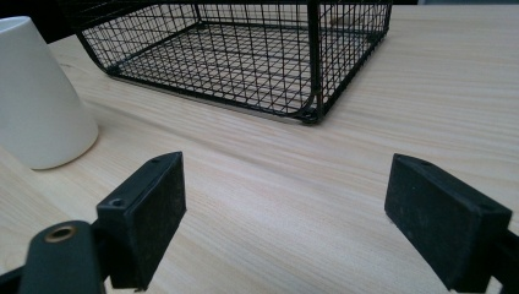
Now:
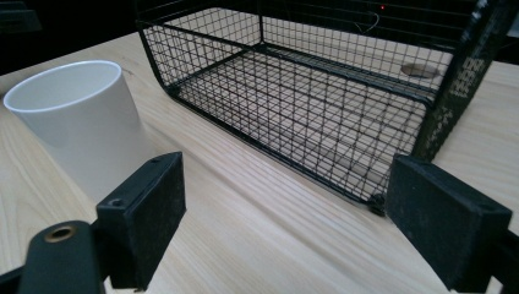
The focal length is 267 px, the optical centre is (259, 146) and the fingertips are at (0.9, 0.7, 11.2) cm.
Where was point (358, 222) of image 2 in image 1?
[289, 134]
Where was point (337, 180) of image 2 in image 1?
[267, 105]
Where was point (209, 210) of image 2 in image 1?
[150, 152]
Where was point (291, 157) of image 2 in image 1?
[225, 97]
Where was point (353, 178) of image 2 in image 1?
[282, 102]
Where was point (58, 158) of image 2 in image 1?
out of view
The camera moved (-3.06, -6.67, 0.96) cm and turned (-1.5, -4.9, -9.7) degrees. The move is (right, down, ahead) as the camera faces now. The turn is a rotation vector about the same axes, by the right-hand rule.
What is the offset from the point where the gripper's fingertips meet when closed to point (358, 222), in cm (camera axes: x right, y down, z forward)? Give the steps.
Match in image 1: (289, 134)
Lens distortion: small
With the camera's turn undone = (289, 134) rotated by (1.5, 4.9, 9.7) degrees = (315, 134)
Parallax in y = 134 - 222 = -88 px
Pixels from centre = 134 - 146 = -12 px
Depth = (focal length * move down - pixels from centre * move ahead) / parallax = (267 * (-6.67) - (-12) * 0.96) / (-88) = (-1780.89 - (-11.52)) / (-88) = -1769.37 / (-88) = 20.1 cm
Right of the camera = (x - centre x) * depth / focal length = (358 - 259) * 20.1 / 267 = 7.5 cm
Down from the camera = (y - centre y) * depth / focal length = (222 - 146) * 20.1 / 267 = 5.7 cm
From the fingertips = (right, down, depth) - fingertips = (7.5, 5.7, 20.1) - (0.9, 0.7, 11.2) = (6.6, 5.0, 8.9) cm
Would the fingertips close on that exact spot? no
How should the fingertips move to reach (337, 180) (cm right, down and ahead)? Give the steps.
Match in image 1: (267, 105)
Lens distortion: small
With the camera's turn undone = (267, 105) rotated by (1.5, 4.9, 9.7) degrees = (297, 101)
Parallax in y = 101 - 180 = -79 px
Pixels from centre = 101 - 146 = -45 px
Depth = (focal length * move down - pixels from centre * move ahead) / parallax = (267 * (-6.67) - (-45) * 0.96) / (-79) = (-1780.89 - (-43.2)) / (-79) = -1737.69 / (-79) = 22.0 cm
Right of the camera = (x - centre x) * depth / focal length = (337 - 259) * 22.0 / 267 = 6.4 cm
Down from the camera = (y - centre y) * depth / focal length = (180 - 146) * 22.0 / 267 = 2.8 cm
From the fingertips = (right, down, depth) - fingertips = (6.4, 2.8, 22.0) - (0.9, 0.7, 11.2) = (5.5, 2.1, 10.8) cm
Would the fingertips close on that exact spot? no
